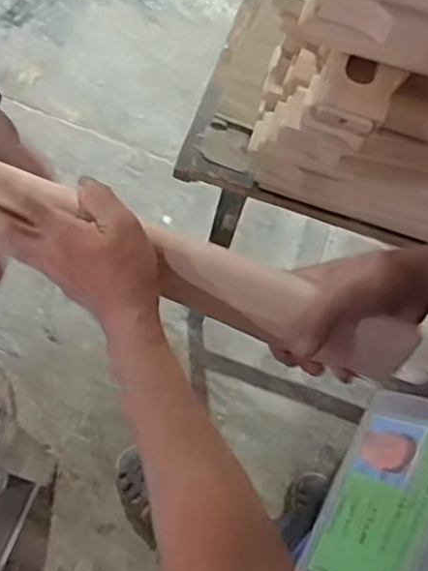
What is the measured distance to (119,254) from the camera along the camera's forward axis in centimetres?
51.0

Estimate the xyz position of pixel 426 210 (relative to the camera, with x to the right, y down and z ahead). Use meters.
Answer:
(0.232, -0.084, 0.757)

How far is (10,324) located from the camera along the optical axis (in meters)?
1.512

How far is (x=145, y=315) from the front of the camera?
50.2 cm

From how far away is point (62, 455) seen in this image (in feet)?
4.648

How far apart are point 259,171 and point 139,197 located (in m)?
0.939

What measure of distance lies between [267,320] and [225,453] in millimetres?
134

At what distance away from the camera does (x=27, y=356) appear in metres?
1.491

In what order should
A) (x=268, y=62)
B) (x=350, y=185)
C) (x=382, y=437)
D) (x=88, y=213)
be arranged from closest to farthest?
(x=382, y=437)
(x=88, y=213)
(x=350, y=185)
(x=268, y=62)

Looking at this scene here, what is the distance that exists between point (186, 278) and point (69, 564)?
102.8cm

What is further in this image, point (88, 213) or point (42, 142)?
point (42, 142)

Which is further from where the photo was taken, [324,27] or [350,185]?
[350,185]

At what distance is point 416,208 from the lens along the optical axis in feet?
2.490

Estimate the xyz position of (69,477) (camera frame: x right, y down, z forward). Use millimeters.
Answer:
(-314, 412, 1415)

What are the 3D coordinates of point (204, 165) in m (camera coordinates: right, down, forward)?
(-0.013, -0.148, 0.810)

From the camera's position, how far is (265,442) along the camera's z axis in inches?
58.91

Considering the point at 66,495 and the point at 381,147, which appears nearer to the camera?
the point at 381,147

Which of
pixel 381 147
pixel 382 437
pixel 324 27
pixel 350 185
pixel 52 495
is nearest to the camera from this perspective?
pixel 382 437

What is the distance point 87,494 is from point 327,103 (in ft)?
3.568

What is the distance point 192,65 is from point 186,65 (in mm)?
17

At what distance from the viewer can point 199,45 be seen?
186.9 cm

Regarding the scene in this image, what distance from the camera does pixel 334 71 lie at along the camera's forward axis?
613 mm

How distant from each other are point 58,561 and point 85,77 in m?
1.220
